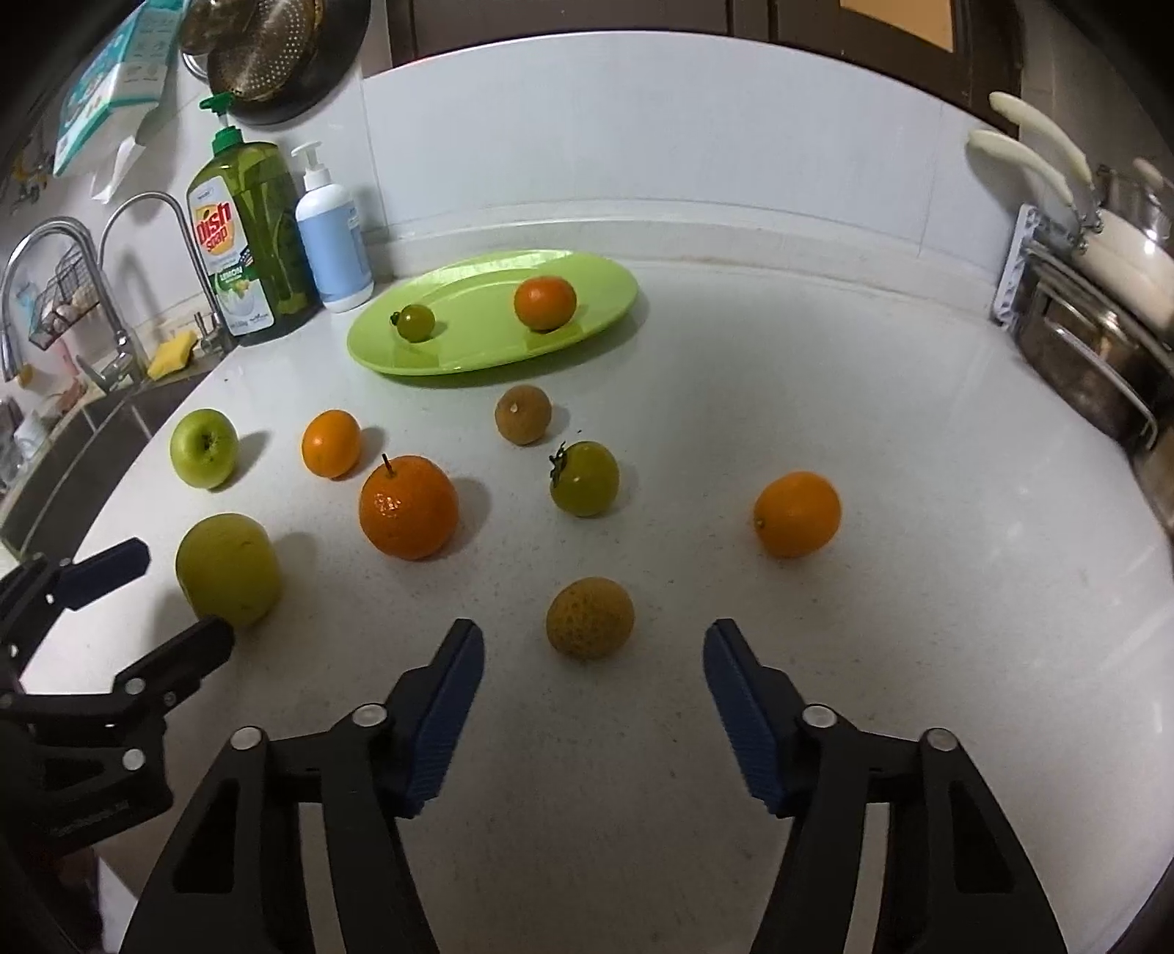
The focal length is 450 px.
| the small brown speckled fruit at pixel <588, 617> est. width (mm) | 27 |
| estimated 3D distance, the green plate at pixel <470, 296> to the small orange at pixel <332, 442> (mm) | 213 |
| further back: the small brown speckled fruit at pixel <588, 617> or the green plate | green plate |
